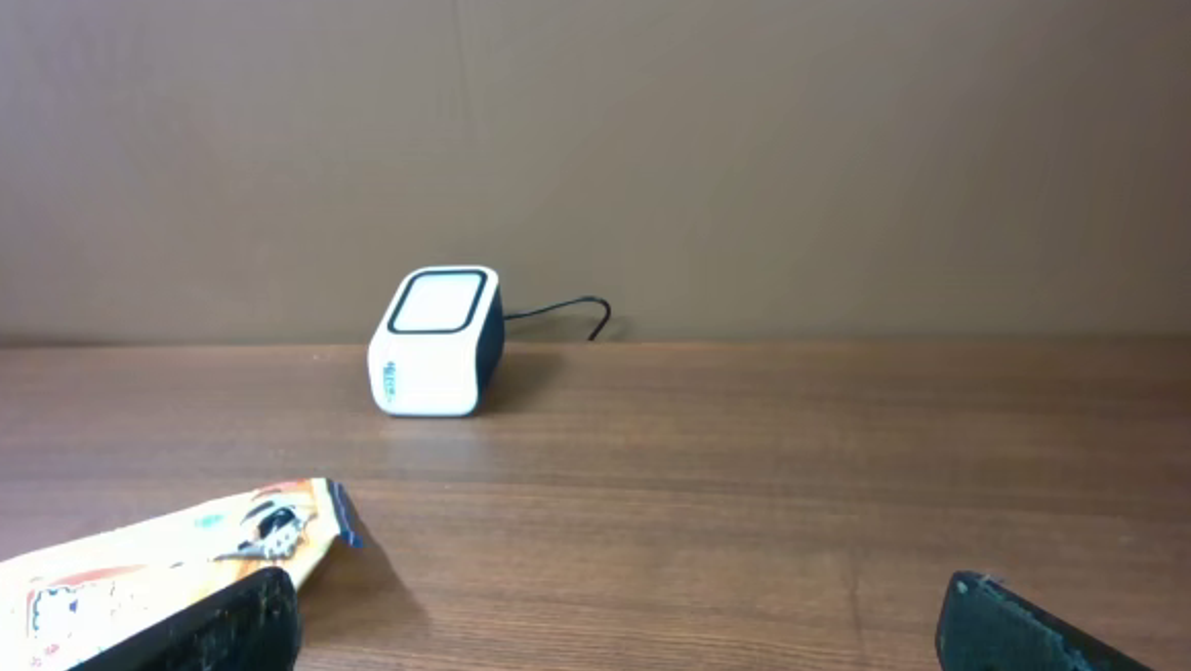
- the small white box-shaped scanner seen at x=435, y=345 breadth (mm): 103
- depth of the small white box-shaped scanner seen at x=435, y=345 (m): 0.511
